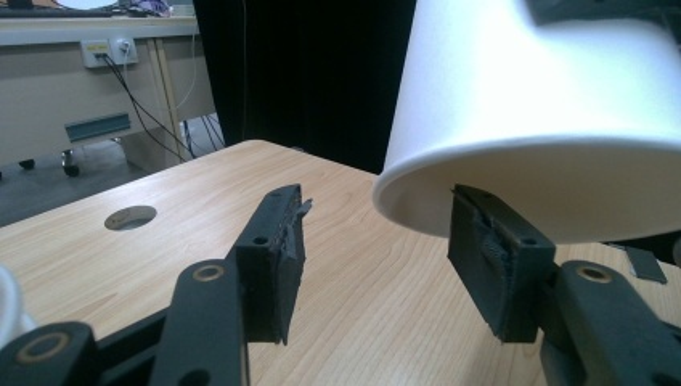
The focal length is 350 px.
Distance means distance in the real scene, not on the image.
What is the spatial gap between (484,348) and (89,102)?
1498mm

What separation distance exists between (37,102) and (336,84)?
3.248 ft

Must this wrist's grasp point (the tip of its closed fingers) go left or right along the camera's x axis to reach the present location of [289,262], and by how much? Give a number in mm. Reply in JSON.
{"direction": "left", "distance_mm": 23}

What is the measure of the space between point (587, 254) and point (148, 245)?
0.415m

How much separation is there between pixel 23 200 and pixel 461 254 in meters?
2.038

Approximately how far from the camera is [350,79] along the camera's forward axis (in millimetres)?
1069

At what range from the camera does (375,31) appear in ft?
3.140

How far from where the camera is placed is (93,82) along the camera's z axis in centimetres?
124.1

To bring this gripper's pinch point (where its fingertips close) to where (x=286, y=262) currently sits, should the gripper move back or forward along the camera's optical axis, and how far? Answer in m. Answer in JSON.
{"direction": "back", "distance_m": 0.027}

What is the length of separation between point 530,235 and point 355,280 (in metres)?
0.229

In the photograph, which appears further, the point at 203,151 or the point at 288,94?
the point at 203,151

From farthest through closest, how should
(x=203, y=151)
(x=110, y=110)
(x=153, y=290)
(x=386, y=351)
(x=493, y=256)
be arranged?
(x=203, y=151), (x=110, y=110), (x=153, y=290), (x=386, y=351), (x=493, y=256)

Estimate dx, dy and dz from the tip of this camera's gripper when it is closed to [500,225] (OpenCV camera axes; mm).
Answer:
(26, 6, -32)

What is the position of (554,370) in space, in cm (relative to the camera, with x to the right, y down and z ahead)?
(4.1, 3.4, 6.6)

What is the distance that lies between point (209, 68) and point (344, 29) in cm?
59.2

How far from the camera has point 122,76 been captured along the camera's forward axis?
1302mm

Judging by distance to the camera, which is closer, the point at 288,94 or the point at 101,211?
the point at 101,211

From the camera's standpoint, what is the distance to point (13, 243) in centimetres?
33.0

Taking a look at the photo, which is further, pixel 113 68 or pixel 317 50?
pixel 113 68

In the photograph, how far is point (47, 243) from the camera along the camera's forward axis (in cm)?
33.1

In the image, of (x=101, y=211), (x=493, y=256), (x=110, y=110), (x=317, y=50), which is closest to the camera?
(x=493, y=256)

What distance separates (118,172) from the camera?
1779 millimetres

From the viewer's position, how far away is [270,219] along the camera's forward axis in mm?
84

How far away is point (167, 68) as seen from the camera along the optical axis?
4.642ft

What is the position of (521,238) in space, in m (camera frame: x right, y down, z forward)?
(0.037, 0.009, 0.072)

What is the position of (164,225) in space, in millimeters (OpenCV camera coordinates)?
(-182, 34, 359)

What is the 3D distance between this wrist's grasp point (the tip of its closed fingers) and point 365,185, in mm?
332
